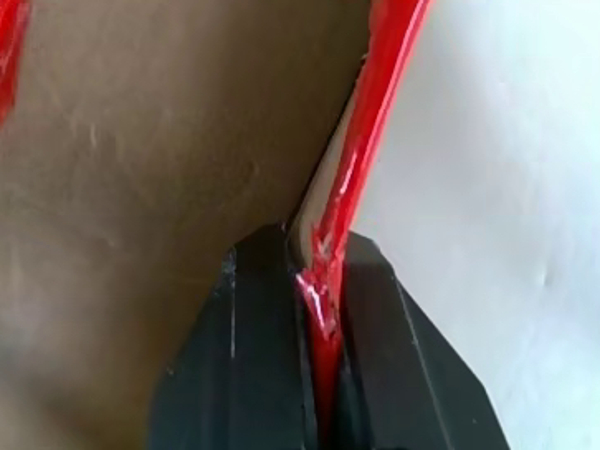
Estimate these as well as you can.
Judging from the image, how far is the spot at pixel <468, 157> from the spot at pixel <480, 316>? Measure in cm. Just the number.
3.2

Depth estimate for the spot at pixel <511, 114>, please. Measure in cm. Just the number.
13.1

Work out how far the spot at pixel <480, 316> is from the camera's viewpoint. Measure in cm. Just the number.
13.2

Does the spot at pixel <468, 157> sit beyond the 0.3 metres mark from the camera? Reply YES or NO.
NO

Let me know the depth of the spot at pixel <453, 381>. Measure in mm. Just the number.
65

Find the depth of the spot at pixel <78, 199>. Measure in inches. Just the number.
3.6

